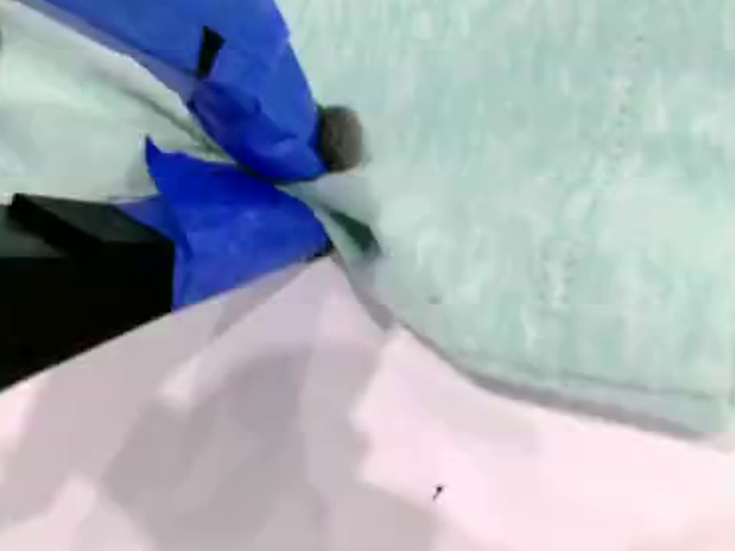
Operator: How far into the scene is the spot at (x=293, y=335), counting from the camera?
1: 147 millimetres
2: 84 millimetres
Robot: 1
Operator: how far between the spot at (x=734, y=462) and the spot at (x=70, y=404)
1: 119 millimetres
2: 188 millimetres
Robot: 1
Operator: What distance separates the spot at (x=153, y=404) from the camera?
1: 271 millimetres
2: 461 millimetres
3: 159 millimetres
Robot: 3
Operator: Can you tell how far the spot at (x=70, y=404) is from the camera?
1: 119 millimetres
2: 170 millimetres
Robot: 2
